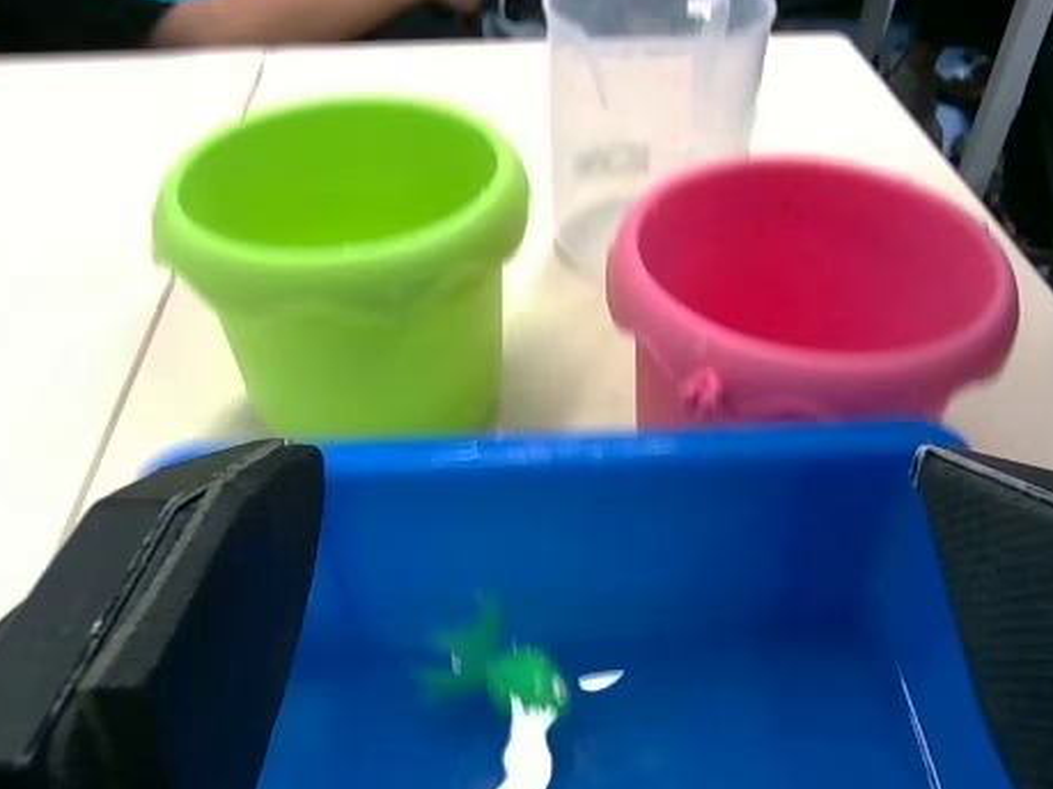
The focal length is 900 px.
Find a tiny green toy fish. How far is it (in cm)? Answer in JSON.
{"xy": [512, 673], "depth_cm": 22.3}
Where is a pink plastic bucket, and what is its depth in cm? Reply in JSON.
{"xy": [788, 290], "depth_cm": 30.3}
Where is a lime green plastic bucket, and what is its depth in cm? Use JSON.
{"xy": [400, 248], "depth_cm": 23.8}
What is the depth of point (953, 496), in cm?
9.0
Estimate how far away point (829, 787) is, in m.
0.207
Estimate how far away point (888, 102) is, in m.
0.544
